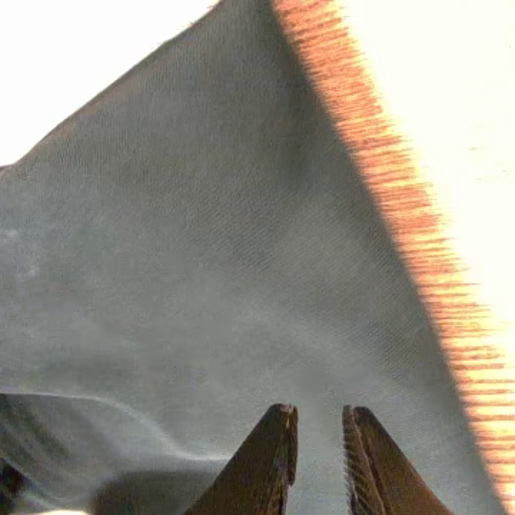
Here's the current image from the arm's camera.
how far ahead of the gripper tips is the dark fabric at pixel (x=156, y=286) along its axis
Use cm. 6.9 cm
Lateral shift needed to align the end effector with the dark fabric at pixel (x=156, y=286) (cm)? Left: 5.6 cm
